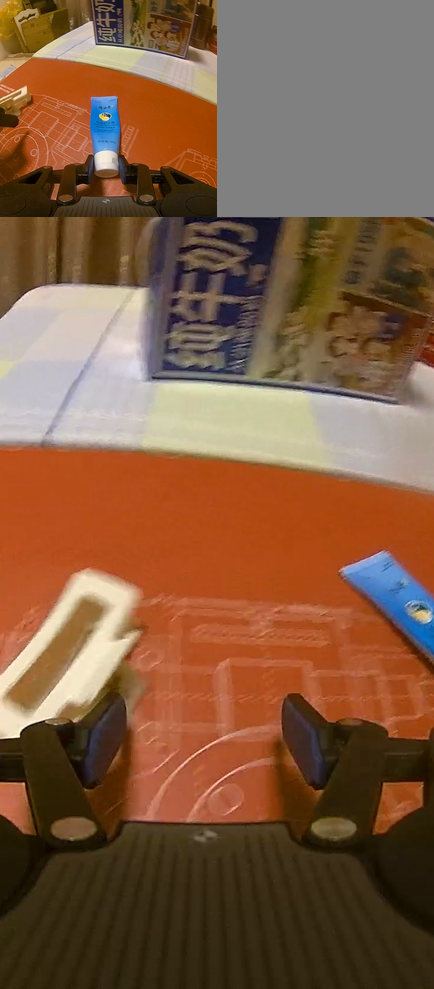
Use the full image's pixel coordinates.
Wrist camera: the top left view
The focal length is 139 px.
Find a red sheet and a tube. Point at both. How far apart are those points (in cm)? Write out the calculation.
Red sheet: pixel (161, 112), depth ≈ 21.3 cm
Tube: pixel (105, 123), depth ≈ 16.7 cm
Difference across the image ≈ 9.4 cm
Depth difference = 21.3 - 16.7 = 4.6 cm
Distance = sqrt(difference across the image^2 + depth difference^2) = sqrt(9.4^2 + 4.6^2) = 10.5 cm
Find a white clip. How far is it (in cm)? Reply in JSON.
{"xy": [14, 100], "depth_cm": 21.4}
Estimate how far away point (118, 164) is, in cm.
12.6
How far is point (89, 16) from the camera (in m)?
1.258
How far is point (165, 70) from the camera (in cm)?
28.4
